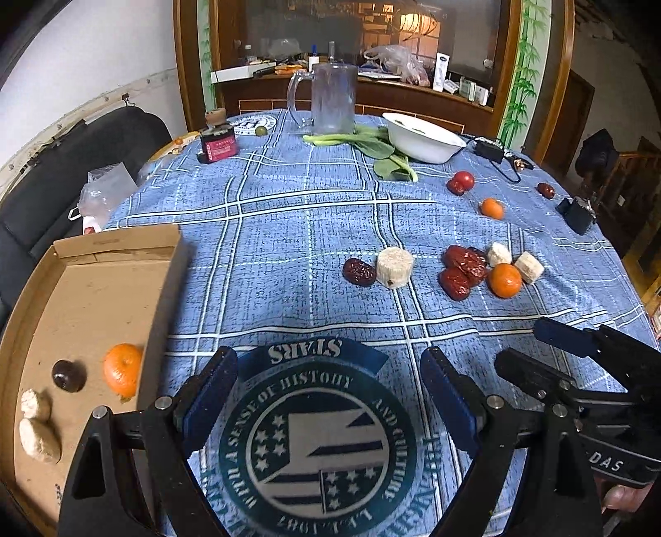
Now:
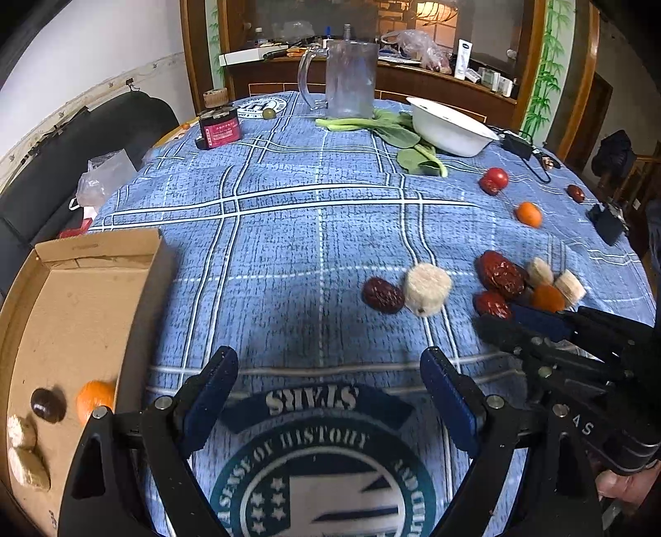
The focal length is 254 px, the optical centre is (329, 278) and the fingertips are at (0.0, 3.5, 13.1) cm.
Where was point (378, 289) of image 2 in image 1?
[355, 267]
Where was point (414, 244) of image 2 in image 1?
[385, 235]
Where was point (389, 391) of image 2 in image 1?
[367, 343]
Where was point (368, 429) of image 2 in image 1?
[351, 373]
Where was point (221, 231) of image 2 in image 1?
[226, 230]
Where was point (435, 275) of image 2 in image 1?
[400, 255]
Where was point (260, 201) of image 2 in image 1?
[259, 205]
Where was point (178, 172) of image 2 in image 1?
[185, 182]
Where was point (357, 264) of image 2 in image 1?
[339, 251]
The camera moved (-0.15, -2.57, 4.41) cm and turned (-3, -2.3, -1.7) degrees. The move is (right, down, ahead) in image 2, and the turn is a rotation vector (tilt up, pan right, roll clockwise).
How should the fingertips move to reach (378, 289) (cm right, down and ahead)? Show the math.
Same point in image 1: (355, 267)
Lens distortion: small
Without the rotation = (355, 267) rotated by (3, 2.3, 1.7) degrees = (366, 254)
Shift in y = 254 - 289 = -35 px
Pixels from centre = 254 - 278 = -24 px
Depth = (focal length * move down - pixels from centre * move ahead) / shift = (254 * (-2.57) - (-24) * 4.41) / (-35) = (-652.78 - (-105.84)) / (-35) = -546.94 / (-35) = 15.6 cm
Right of the camera = (x - centre x) * depth / focal length = (378 - 329) * 15.6 / 254 = 3.0 cm
Down from the camera = (y - centre y) * depth / focal length = (289 - 278) * 15.6 / 254 = 0.7 cm
Offset = (right, down, depth) - fingertips = (3.0, 0.7, 15.6) - (0.0, 3.5, 13.1) = (3.0, -2.8, 2.5) cm
Would the fingertips close on that exact spot? no
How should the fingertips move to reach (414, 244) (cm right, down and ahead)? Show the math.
Same point in image 1: (385, 235)
Lens distortion: small
Without the rotation = (385, 235) rotated by (3, 2.3, 1.7) degrees = (398, 223)
Shift in y = 223 - 244 = -21 px
Pixels from centre = 223 - 278 = -55 px
Depth = (focal length * move down - pixels from centre * move ahead) / shift = (254 * (-2.57) - (-55) * 4.41) / (-21) = (-652.78 - (-242.55)) / (-21) = -410.23 / (-21) = 19.5 cm
Right of the camera: about 6.8 cm
Down from the camera: about -2.7 cm
Offset = (right, down, depth) - fingertips = (6.8, -2.7, 19.5) - (0.0, 3.5, 13.1) = (6.8, -6.2, 6.4) cm
Would the fingertips close on that exact spot? no
